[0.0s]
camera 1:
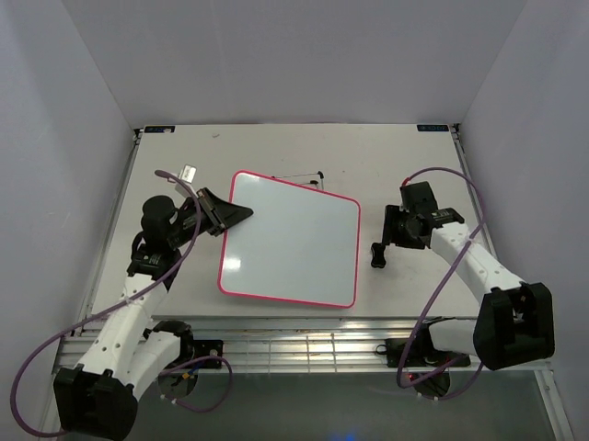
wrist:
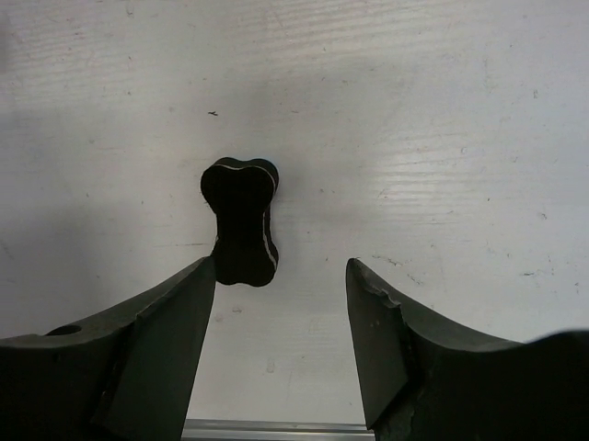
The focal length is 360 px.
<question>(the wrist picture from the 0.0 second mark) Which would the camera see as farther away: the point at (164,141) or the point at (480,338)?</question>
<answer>point at (164,141)</answer>
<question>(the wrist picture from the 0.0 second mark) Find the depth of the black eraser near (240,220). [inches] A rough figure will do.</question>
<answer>8</answer>
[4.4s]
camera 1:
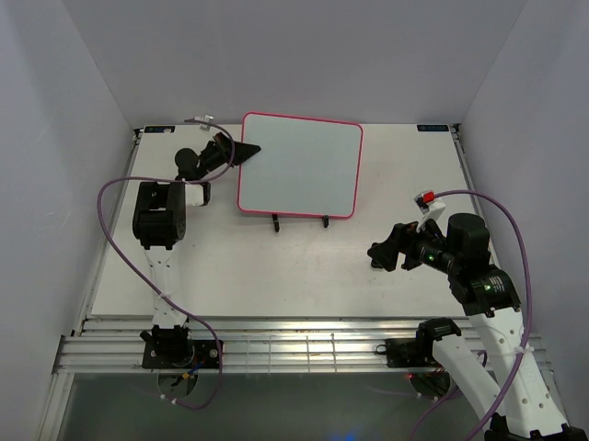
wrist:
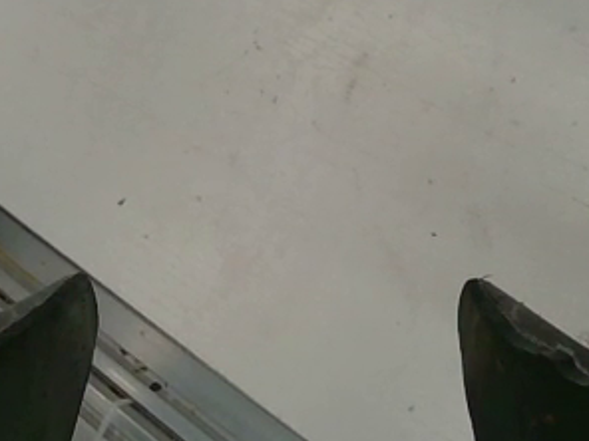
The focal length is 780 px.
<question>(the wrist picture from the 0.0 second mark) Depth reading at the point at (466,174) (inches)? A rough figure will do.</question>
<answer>8</answer>
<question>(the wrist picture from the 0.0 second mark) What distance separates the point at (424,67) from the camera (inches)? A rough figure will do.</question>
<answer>7</answer>
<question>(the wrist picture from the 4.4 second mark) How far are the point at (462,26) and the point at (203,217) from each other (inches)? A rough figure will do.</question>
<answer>6</answer>
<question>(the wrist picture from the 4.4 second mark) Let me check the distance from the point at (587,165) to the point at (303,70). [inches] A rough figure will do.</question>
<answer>6</answer>
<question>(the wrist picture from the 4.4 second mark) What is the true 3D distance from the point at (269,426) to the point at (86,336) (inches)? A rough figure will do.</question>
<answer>10</answer>
